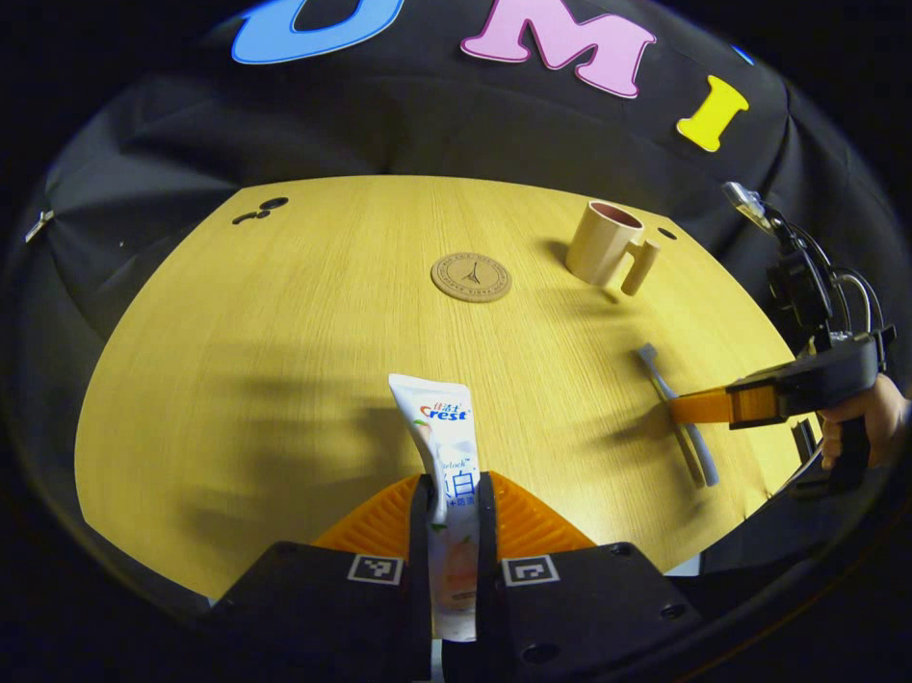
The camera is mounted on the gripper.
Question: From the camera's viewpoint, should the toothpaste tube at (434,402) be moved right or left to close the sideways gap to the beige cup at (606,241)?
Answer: Right

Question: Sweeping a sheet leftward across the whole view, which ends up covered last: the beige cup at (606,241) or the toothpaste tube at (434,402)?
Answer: The toothpaste tube

